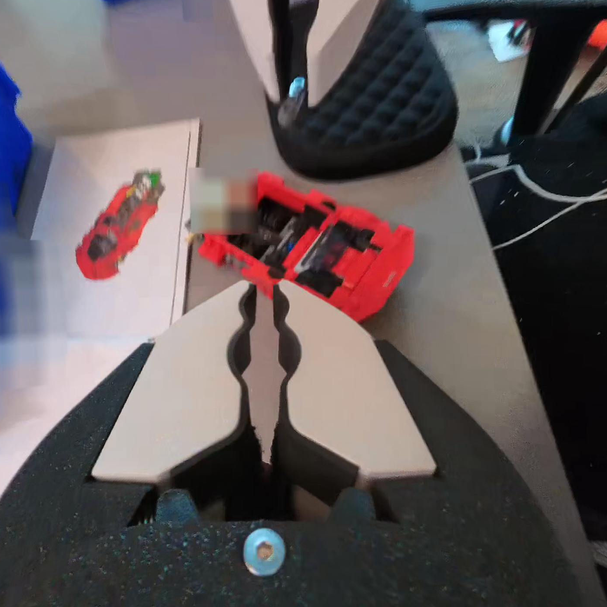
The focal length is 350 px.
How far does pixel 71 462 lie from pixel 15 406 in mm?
185

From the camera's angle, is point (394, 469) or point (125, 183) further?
point (125, 183)

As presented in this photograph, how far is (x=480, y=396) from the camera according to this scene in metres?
0.19

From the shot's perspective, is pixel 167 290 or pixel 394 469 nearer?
pixel 394 469

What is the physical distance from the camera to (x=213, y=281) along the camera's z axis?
22.3 cm

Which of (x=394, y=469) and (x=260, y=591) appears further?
(x=394, y=469)

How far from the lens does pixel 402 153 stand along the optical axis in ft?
0.78

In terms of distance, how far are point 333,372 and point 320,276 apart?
0.361 feet

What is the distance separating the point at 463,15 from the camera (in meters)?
0.37

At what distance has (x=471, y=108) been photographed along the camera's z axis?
1.20 m

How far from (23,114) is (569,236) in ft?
1.48

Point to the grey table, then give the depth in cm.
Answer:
[435,343], 20.1 cm

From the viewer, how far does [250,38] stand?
131 millimetres

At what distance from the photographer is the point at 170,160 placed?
0.26 meters

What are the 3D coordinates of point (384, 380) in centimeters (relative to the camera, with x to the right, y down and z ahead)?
(1.9, 1.9, 8.5)

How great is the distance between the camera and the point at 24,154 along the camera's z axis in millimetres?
270

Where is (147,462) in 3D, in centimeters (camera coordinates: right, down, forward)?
(-3.0, 3.0, 6.3)

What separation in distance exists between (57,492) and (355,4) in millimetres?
155
